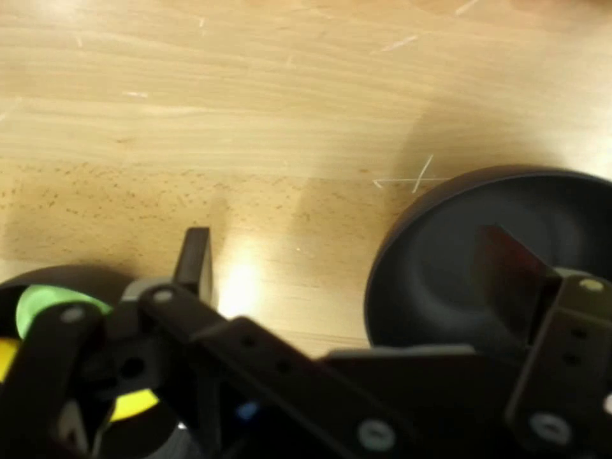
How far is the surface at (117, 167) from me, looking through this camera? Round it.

32 centimetres

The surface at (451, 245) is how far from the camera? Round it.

31 centimetres

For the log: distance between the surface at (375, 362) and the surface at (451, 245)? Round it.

23 centimetres

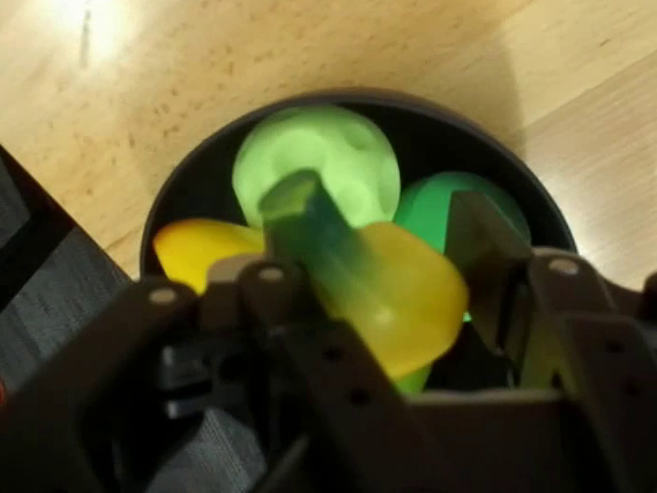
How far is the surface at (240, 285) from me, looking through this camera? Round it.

12 centimetres

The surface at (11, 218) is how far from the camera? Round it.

135 centimetres

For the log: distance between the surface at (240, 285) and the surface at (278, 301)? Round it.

1 centimetre

